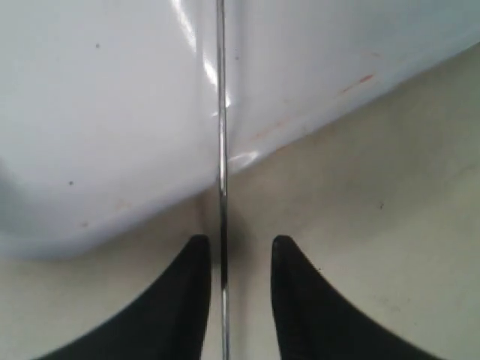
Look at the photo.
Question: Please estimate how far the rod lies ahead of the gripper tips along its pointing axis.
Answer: 1.5 cm.

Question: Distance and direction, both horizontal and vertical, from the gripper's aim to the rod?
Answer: Left by 0.6 cm / up by 0.0 cm.

